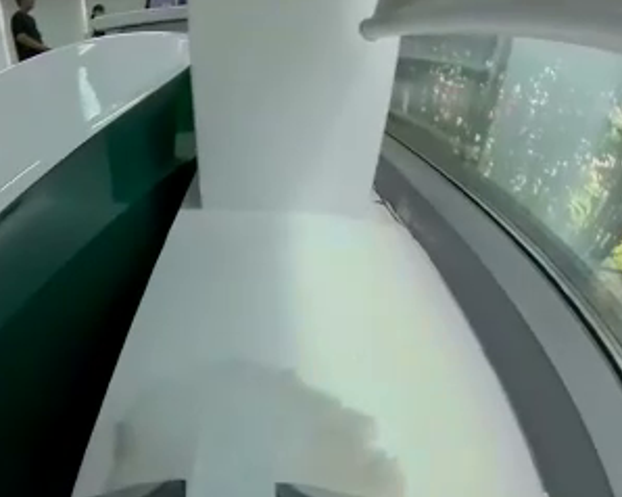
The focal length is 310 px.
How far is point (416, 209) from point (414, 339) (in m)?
0.174

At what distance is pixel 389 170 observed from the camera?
1.416ft

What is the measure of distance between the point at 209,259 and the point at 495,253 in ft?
0.800

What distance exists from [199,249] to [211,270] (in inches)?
1.42

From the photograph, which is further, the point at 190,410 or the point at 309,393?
the point at 309,393

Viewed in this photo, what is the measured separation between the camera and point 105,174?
0.765 ft

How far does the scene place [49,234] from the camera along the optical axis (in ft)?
0.536

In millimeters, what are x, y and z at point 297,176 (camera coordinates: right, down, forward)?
(-13, -78, 352)

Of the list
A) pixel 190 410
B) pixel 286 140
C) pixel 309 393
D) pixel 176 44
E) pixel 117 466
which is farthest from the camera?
pixel 176 44

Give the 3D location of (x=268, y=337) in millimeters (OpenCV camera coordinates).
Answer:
(-27, 59, 205)

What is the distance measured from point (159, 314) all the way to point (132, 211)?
0.149 m

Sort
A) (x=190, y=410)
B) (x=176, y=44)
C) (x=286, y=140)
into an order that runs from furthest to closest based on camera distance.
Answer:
(x=176, y=44), (x=286, y=140), (x=190, y=410)

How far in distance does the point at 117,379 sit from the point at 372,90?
336mm

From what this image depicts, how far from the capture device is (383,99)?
324 mm

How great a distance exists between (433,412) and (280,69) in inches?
12.13

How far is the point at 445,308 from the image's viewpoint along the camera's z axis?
26.1cm

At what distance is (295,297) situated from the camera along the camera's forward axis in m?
0.243

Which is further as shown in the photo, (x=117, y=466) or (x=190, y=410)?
(x=190, y=410)

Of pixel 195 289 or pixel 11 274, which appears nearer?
pixel 11 274

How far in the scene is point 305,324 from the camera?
0.221m

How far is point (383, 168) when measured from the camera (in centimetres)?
45.0

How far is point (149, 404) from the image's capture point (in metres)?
0.146

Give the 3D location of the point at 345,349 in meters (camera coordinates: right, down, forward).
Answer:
(0.025, 0.066, 0.206)
